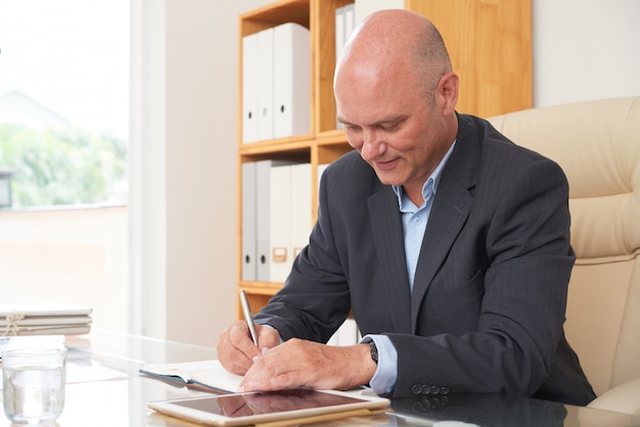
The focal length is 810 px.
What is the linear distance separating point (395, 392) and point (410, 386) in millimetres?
23

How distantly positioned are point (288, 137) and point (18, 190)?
7.70ft

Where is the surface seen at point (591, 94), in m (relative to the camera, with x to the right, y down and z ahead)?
(0.81, -0.36, 2.44)

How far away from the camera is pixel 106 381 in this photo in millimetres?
1227

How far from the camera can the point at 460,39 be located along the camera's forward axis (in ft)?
7.97

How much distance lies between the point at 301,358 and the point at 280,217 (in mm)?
1841

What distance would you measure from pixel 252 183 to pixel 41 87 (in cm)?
171

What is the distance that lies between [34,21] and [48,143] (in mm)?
683

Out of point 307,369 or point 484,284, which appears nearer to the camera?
point 307,369

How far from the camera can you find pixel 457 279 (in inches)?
55.9

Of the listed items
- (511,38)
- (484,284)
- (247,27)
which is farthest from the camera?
(247,27)

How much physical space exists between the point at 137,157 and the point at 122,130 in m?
0.30

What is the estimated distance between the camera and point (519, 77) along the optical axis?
2.54 metres

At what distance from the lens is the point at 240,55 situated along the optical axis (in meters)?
3.10

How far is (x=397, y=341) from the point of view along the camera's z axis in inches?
45.7

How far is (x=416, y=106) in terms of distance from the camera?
1.43m

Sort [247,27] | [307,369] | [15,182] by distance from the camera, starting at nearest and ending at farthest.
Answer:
[307,369] < [247,27] < [15,182]

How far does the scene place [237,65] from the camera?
347 cm

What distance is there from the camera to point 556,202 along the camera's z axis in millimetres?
1388

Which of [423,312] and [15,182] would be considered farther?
[15,182]

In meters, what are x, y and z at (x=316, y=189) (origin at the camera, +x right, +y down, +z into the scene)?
(-0.01, -0.08, 2.76)

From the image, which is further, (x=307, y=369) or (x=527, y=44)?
(x=527, y=44)

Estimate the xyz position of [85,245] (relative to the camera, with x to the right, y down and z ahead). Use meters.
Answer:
(-1.34, 0.18, 4.66)
